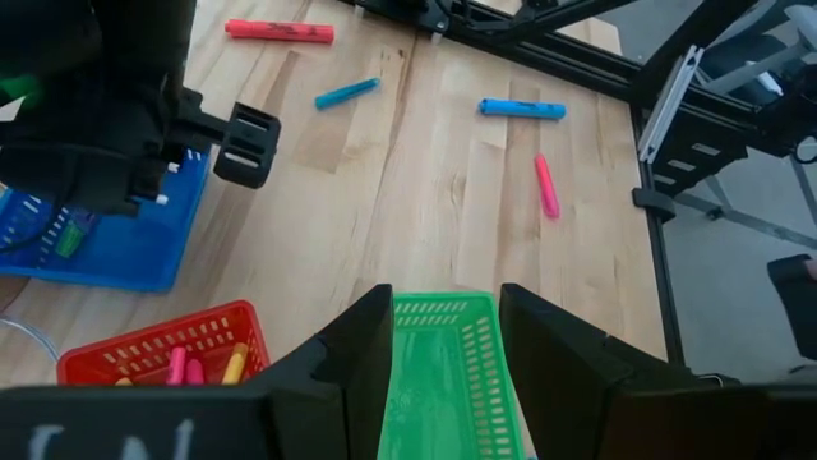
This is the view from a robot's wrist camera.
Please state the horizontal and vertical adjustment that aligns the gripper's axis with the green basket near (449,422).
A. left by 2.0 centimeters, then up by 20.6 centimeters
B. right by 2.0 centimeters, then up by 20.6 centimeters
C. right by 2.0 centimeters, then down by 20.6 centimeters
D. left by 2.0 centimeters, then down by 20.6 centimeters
C
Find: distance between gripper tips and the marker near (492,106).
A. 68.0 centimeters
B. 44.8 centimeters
B
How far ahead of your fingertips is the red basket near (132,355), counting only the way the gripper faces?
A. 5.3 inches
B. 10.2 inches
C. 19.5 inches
A
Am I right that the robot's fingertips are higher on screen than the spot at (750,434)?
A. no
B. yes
B
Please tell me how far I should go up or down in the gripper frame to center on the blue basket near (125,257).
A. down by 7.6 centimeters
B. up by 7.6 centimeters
A
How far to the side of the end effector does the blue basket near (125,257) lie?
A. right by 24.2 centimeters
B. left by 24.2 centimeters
B
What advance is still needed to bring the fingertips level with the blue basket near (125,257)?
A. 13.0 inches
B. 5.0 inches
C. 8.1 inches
C
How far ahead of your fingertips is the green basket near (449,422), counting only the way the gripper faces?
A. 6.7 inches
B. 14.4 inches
A
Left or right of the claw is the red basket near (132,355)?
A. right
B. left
B
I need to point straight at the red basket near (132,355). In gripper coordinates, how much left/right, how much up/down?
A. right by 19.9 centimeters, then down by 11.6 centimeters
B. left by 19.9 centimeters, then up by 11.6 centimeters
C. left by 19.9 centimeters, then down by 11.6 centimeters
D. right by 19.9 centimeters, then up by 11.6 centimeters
C
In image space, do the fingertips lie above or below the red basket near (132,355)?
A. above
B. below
A
